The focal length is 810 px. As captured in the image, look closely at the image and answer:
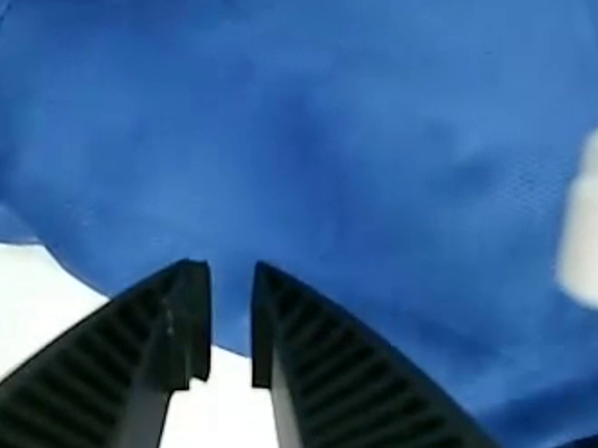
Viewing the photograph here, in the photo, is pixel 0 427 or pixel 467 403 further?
pixel 467 403

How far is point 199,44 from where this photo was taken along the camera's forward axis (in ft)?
0.525

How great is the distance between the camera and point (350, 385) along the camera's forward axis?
0.336ft

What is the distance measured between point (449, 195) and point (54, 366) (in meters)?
0.098

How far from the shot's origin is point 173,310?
0.391 feet

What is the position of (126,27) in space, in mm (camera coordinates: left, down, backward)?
(34, -39, -157)

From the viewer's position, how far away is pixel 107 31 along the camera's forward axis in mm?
157

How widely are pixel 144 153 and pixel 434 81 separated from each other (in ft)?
0.202

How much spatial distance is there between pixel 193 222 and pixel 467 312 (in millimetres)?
63

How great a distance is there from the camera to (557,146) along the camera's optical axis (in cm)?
17.7

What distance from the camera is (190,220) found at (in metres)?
0.171

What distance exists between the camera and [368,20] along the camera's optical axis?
162 millimetres

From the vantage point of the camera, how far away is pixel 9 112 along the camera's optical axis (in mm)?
157

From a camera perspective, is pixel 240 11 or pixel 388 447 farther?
pixel 240 11

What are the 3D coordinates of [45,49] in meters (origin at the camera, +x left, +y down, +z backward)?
(0.050, -0.034, -0.156)

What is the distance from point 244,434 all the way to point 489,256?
2.93 inches

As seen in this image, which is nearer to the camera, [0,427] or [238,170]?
[0,427]

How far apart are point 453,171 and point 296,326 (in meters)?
0.071

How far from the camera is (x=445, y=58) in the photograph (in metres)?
0.167

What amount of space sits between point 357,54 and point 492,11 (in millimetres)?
29

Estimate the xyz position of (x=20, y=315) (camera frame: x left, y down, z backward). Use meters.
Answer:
(0.065, 0.022, -0.189)
